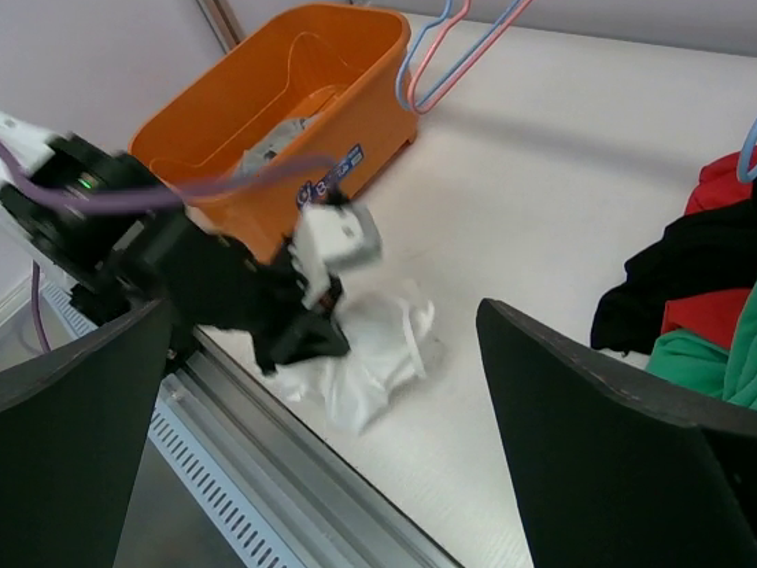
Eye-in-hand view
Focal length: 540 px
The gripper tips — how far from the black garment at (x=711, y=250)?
About 43.7cm straight-line.

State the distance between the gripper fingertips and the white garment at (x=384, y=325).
Close to 37.1cm.

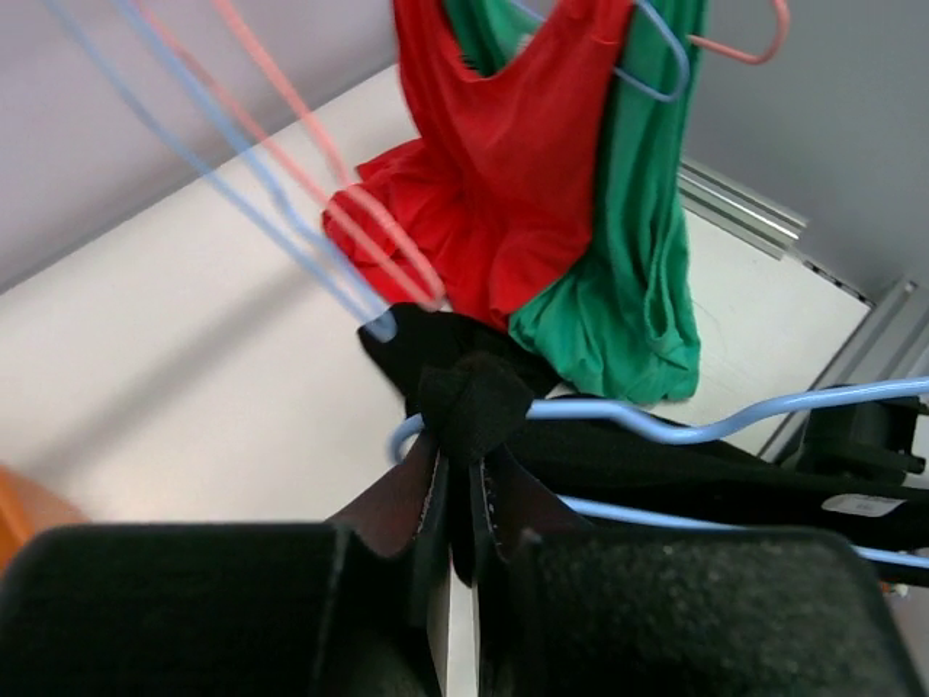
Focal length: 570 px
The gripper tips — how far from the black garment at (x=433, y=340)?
About 44.0cm straight-line.

